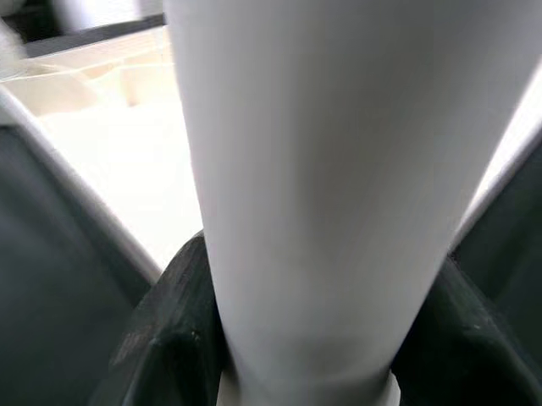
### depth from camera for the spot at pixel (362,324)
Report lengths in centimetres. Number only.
5.4

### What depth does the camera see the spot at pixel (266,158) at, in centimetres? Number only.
4.8

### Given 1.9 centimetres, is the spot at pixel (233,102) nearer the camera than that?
no

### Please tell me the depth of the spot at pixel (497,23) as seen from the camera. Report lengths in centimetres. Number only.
3.8

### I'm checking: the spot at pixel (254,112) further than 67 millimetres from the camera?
no

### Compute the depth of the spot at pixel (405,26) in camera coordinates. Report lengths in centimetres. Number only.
3.8

